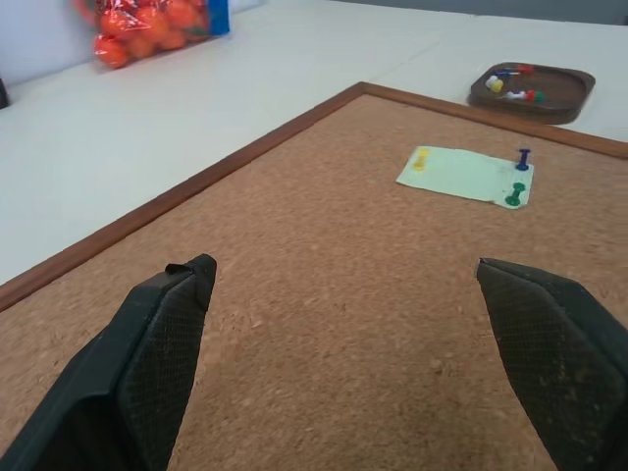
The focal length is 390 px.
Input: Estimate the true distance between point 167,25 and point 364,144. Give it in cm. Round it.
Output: I'd say 40 cm.
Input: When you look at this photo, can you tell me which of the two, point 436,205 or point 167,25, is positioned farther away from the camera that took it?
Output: Probably point 167,25.
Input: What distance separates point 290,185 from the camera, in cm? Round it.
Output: The depth is 25 cm.
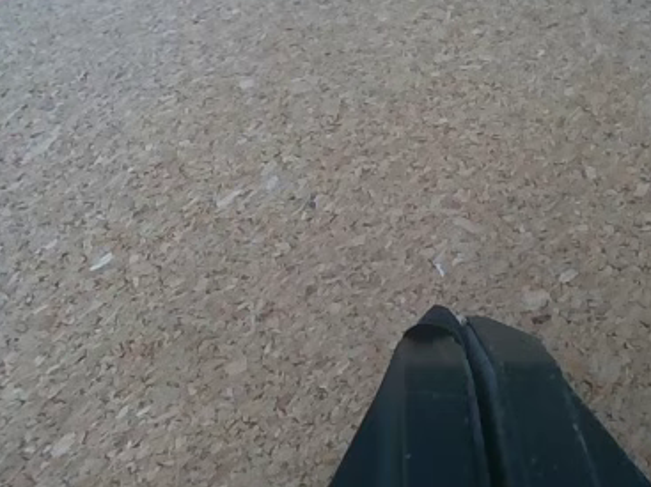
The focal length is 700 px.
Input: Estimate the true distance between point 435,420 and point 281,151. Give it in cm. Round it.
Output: I'd say 8 cm.
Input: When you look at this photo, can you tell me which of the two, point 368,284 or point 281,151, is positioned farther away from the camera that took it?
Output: Probably point 281,151.
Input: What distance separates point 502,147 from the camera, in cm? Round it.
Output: The depth is 13 cm.
